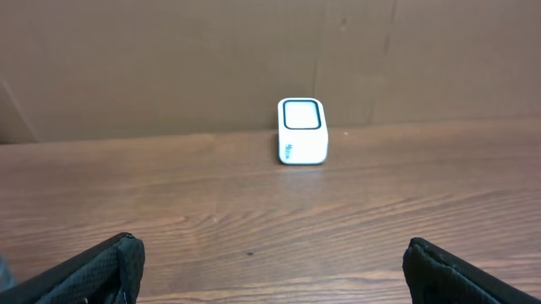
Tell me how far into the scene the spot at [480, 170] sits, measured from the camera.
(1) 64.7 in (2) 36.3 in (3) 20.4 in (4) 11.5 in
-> (3)
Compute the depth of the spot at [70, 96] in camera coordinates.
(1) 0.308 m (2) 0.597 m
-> (2)
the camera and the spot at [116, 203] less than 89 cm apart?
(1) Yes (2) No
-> (1)
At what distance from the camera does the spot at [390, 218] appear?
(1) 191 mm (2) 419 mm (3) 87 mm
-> (2)
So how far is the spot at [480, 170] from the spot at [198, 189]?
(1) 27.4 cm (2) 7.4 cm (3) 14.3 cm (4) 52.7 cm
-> (4)
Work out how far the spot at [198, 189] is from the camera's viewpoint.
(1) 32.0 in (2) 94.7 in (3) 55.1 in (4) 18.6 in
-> (4)
